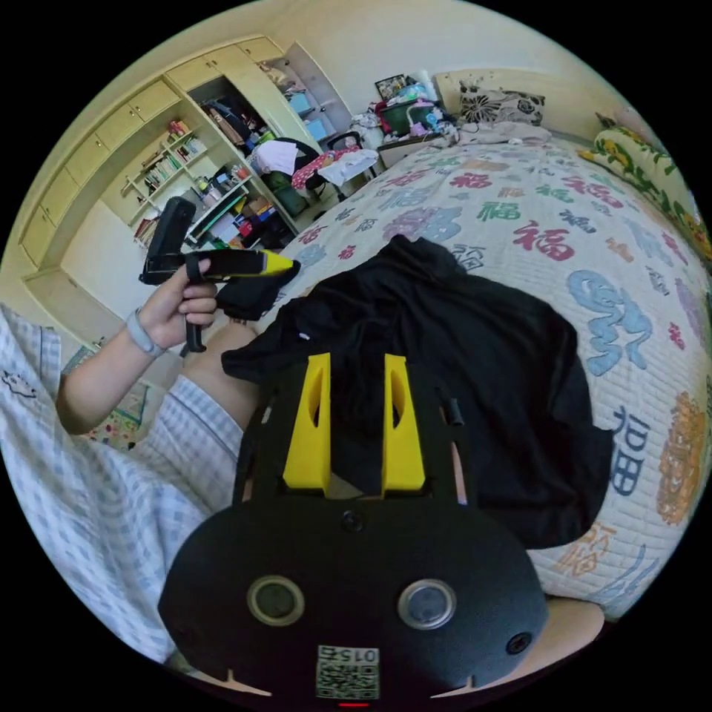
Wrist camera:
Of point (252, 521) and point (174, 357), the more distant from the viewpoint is point (174, 357).
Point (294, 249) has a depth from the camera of 679 millimeters.
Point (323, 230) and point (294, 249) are 128 millimeters apart.
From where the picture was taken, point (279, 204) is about 1788 millimeters away.
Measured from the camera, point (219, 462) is 234 millimeters away.
